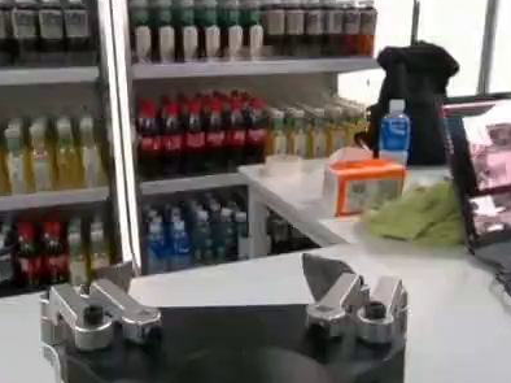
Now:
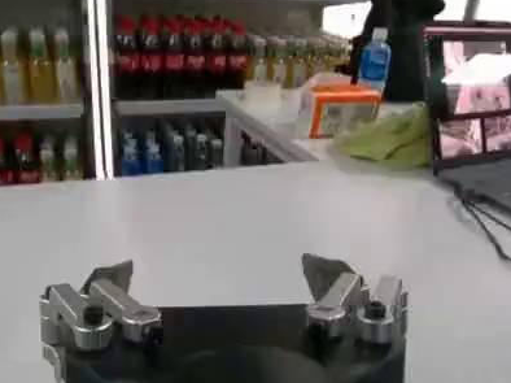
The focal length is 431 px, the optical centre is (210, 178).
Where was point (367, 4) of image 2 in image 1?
[381, 71]
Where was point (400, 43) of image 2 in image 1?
[418, 109]
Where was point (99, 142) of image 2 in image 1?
[125, 223]
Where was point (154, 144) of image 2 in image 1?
[180, 221]
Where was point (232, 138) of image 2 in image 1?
[257, 212]
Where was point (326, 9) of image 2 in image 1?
[340, 75]
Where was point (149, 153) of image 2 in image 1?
[175, 231]
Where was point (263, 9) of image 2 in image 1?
[279, 81]
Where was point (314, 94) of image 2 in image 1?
[336, 172]
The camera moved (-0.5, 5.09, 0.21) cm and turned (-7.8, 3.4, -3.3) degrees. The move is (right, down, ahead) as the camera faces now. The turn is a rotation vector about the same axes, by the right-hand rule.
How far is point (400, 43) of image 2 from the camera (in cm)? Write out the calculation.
Same point in image 1: (418, 109)
Lens distortion: small
Corrected for the turn = (418, 109) rotated by (7.8, -3.4, 3.3) degrees = (398, 61)
Shift in y = 61 - 43 = 18 px
Pixels from centre = 61 - 178 = -117 px
Depth = (focal length * move down - pixels from centre * move ahead) / shift = (431 * 5.09 - (-117) * 0.21) / 18 = (2193.79 - (-24.57)) / 18 = 2218.36 / 18 = 123.2 cm
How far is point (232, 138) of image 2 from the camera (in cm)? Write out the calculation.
Same point in image 1: (257, 212)
Lens distortion: small
Corrected for the turn = (257, 212) rotated by (7.8, -3.4, 3.3) degrees = (231, 155)
Shift in y = 155 - 138 = 17 px
Pixels from centre = 155 - 178 = -23 px
Depth = (focal length * move down - pixels from centre * move ahead) / shift = (431 * 5.09 - (-23) * 0.21) / 17 = (2193.79 - (-4.83)) / 17 = 2198.62 / 17 = 129.3 cm
